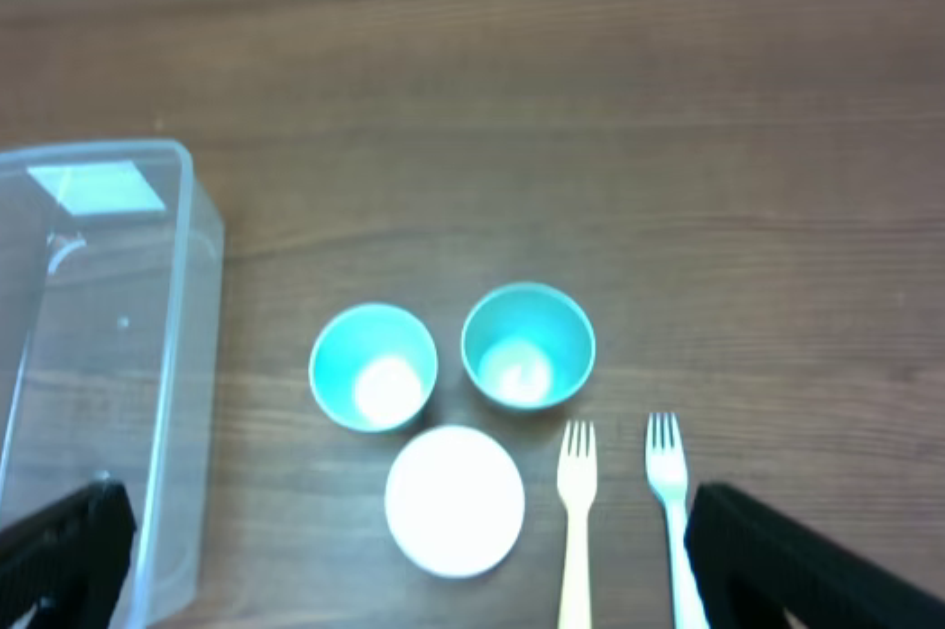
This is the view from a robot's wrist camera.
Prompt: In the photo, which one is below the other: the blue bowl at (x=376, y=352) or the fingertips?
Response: The fingertips.

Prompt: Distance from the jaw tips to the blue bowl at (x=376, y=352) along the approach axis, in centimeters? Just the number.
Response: 29.5

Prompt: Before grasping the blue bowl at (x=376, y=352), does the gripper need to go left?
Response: Yep.

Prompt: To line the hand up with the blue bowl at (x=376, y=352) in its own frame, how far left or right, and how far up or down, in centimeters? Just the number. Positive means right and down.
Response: -2.0, 13.6

